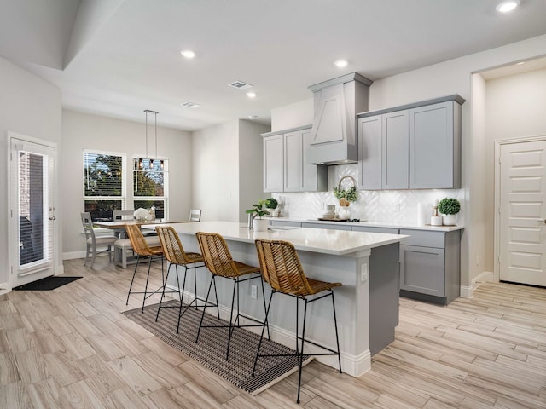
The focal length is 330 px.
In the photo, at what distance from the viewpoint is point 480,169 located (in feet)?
15.2

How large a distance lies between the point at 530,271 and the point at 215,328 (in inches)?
172

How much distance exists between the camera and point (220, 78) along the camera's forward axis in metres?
4.94

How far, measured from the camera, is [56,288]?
15.4 feet

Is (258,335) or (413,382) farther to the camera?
(258,335)

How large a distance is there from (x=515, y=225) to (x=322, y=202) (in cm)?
281

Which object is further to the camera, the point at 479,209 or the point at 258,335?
the point at 479,209

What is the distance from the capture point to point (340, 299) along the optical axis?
8.03ft

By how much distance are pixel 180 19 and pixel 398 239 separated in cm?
294

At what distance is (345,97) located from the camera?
16.0 feet

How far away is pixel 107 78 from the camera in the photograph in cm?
498

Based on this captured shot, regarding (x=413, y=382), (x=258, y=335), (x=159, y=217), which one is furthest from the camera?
(x=159, y=217)

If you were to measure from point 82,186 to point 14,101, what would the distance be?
276cm

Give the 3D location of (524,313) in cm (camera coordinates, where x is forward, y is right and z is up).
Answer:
(362, 272, -118)

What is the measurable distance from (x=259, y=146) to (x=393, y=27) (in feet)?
15.5

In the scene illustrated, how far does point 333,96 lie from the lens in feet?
16.3

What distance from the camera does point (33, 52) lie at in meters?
4.39

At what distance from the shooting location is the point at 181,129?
8.59m

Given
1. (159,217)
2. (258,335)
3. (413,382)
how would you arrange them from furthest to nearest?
(159,217)
(258,335)
(413,382)

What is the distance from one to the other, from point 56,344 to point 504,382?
3488mm

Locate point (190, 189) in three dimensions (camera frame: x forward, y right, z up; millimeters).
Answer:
(8961, -2211, 401)

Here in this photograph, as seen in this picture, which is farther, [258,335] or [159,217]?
[159,217]

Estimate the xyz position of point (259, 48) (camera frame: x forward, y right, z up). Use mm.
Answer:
(3941, -156, 1850)
